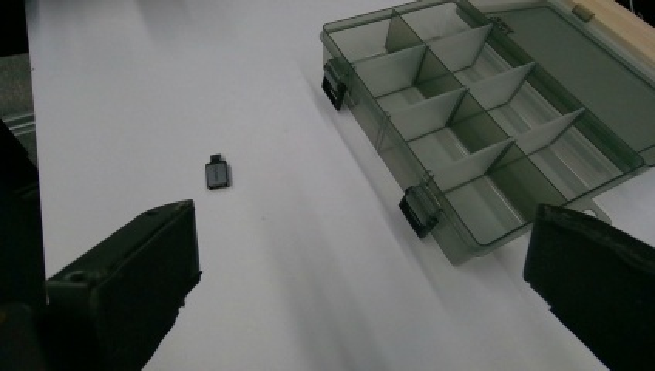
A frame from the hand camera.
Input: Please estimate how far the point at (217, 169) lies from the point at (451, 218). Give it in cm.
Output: 15.6 centimetres
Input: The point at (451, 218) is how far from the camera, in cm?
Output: 18.3 centimetres
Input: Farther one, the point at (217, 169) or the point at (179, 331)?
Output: the point at (217, 169)
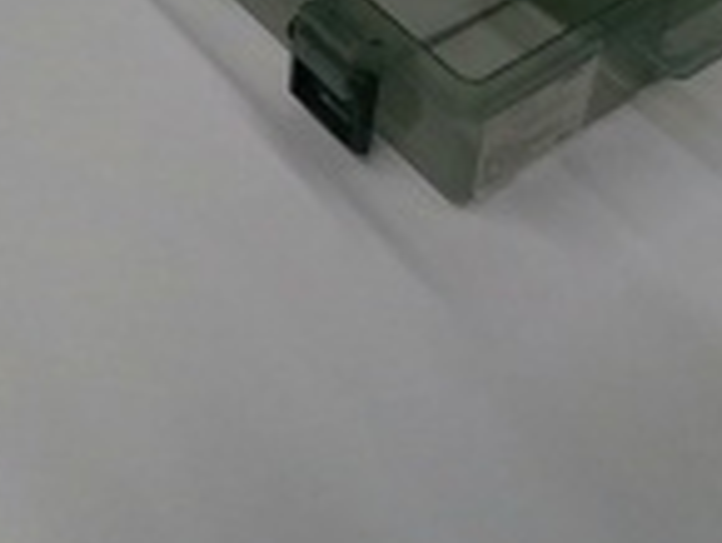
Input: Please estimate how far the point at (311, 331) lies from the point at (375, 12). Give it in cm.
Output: 6.9 centimetres
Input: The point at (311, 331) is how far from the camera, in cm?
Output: 23.0 centimetres
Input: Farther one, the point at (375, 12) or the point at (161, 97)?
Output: the point at (161, 97)
